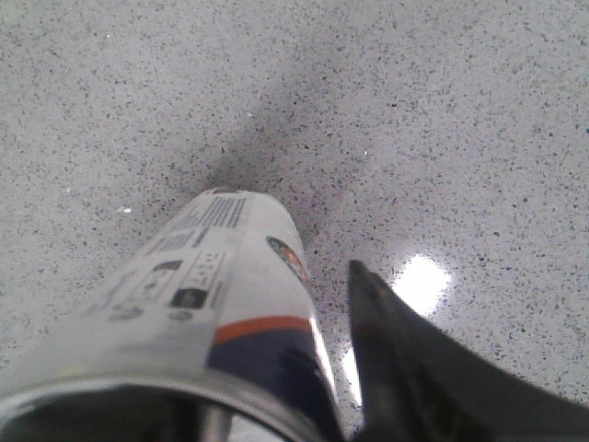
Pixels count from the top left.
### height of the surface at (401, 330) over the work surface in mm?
roughly 187 millimeters

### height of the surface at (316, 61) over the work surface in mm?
roughly 0 millimeters

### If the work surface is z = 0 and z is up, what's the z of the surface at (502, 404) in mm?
roughly 209 millimeters

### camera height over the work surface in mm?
roughly 278 millimeters

